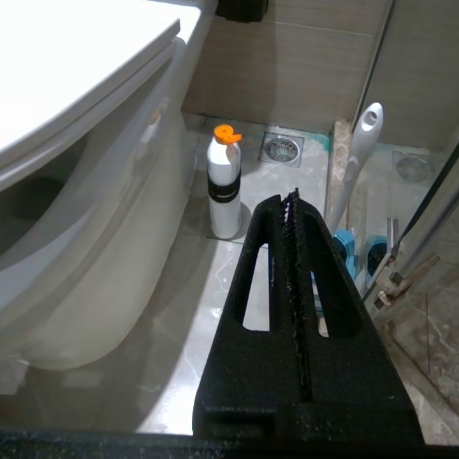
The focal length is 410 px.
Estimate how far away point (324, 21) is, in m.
0.75
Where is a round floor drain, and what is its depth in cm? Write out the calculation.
Pixel: (280, 148)
Edges: (264, 150), (298, 150)
Span in pixels = 298 − 264 = 34 px
True span ≈ 7.8 cm
Depth = focal length × true span / span in pixels = 410 × 7.8 / 34 = 94.1 cm
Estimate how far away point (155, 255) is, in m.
0.74
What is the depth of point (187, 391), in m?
0.67
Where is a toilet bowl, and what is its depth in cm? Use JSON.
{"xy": [8, 217], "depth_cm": 57.3}
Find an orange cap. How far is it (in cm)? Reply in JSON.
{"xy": [226, 138], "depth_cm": 60.3}
